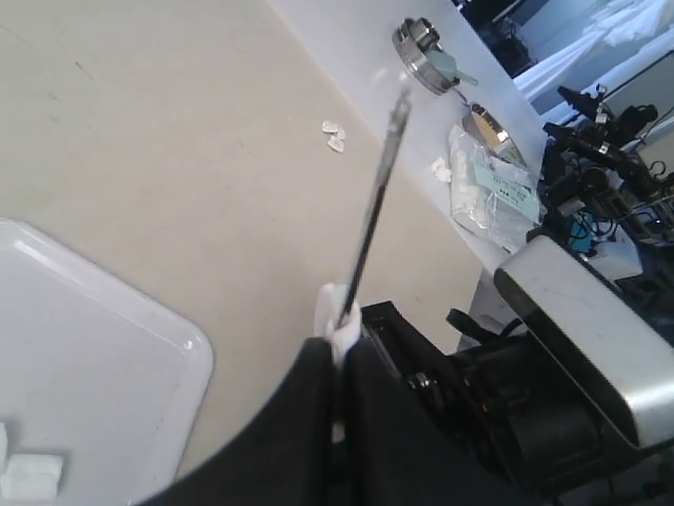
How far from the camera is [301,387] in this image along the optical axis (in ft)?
0.292

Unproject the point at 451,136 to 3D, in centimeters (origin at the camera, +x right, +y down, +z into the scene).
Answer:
(25.6, -20.6, 115.7)

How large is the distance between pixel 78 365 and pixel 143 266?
107mm

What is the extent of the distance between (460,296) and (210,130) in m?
0.449

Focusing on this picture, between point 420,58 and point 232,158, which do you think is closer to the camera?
point 232,158

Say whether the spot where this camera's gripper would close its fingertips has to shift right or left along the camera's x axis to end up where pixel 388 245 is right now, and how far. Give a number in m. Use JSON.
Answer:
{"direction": "right", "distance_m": 0.073}

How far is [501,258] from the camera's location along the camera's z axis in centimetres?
98.7

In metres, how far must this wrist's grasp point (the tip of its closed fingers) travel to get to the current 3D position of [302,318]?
0.431

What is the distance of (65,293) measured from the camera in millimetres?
391

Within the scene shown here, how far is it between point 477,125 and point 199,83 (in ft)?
2.743

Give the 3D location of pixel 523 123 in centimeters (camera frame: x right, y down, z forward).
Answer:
(68.8, -38.5, 191.5)

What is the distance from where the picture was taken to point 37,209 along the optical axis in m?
0.418

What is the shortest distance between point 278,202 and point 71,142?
0.236 metres

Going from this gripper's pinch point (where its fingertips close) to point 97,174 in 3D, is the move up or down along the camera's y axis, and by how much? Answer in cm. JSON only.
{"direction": "up", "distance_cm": 8.2}

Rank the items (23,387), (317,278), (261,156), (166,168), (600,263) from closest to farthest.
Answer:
(23,387), (166,168), (317,278), (261,156), (600,263)

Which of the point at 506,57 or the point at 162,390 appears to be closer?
the point at 162,390

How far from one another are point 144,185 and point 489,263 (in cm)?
64.5

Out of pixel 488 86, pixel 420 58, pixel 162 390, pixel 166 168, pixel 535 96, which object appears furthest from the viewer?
pixel 535 96

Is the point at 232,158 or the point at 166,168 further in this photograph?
the point at 232,158

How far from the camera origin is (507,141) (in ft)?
4.668

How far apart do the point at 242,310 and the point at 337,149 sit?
15.07 inches

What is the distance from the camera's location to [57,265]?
397 millimetres

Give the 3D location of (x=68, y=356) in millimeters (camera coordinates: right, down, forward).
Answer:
(-188, 90, 367)

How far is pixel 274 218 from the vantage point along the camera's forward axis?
61.0 cm

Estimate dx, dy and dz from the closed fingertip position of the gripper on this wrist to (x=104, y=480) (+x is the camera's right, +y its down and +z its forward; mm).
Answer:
(-151, 130, 218)

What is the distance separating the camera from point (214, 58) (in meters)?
0.726

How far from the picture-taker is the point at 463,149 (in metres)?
1.098
